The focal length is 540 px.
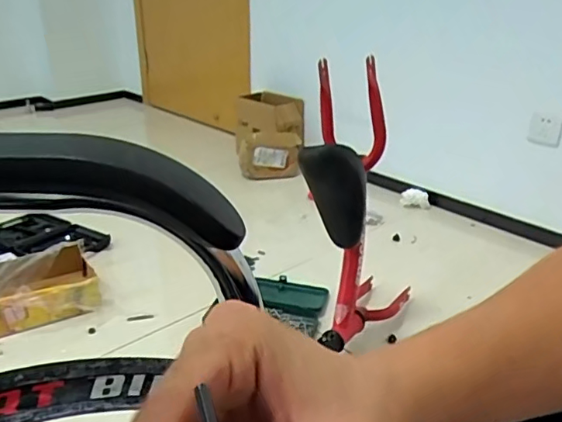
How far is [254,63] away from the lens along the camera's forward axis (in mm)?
2244

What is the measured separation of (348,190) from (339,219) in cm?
6.1

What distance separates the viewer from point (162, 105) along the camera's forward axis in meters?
2.622

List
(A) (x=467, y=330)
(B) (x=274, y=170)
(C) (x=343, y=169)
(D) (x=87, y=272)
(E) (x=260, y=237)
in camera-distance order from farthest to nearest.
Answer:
(B) (x=274, y=170), (E) (x=260, y=237), (D) (x=87, y=272), (C) (x=343, y=169), (A) (x=467, y=330)

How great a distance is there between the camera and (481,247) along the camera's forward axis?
163.3 centimetres

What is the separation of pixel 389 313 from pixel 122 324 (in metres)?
0.600

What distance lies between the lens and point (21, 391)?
29.5 centimetres

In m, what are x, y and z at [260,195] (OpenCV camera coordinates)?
(-0.072, -0.054, 1.928)

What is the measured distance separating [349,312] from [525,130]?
2.667 ft

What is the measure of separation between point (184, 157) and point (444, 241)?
117.6 cm

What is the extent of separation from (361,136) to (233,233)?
1669mm

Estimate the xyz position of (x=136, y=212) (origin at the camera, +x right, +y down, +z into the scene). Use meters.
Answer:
(-0.084, 0.001, 0.316)

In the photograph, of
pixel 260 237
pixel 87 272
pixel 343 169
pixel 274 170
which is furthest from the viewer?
pixel 274 170

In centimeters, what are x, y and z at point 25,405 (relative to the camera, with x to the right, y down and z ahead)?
(-14.0, 10.6, 29.5)

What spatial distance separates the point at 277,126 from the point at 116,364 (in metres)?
1.753

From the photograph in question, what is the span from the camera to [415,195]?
1.816m

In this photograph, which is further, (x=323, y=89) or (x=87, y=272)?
(x=87, y=272)

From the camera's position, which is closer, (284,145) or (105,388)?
(105,388)

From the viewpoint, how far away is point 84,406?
306mm

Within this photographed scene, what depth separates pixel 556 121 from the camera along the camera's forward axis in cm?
148.9

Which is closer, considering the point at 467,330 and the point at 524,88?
the point at 467,330

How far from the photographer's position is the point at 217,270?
0.333m

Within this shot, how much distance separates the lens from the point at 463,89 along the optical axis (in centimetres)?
171.1
